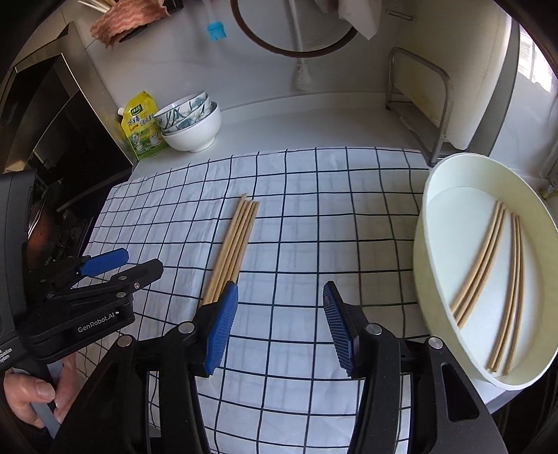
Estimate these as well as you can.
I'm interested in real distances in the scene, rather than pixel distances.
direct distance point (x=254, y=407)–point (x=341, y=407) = 3 in
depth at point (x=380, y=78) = 13 in
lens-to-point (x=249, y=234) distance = 11 in
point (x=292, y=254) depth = 10 in
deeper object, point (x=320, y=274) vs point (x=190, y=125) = Point (x=190, y=125)
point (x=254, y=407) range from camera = 7 in
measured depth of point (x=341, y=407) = 6 in
